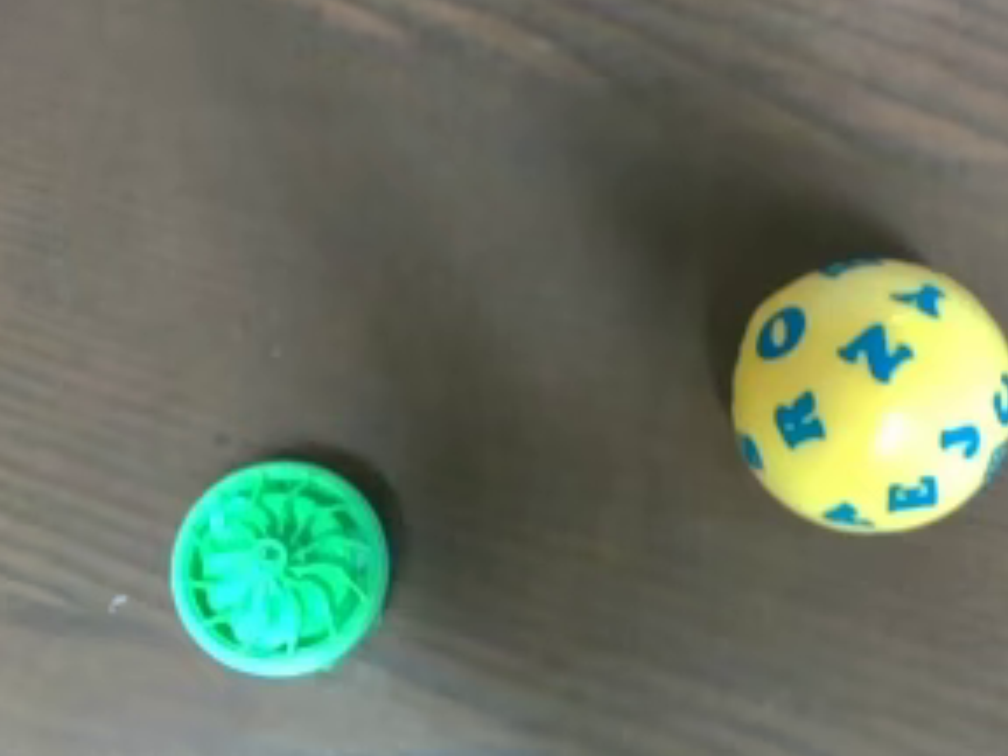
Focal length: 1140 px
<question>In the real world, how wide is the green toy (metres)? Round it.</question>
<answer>0.05</answer>
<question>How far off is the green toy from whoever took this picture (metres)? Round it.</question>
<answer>0.27</answer>
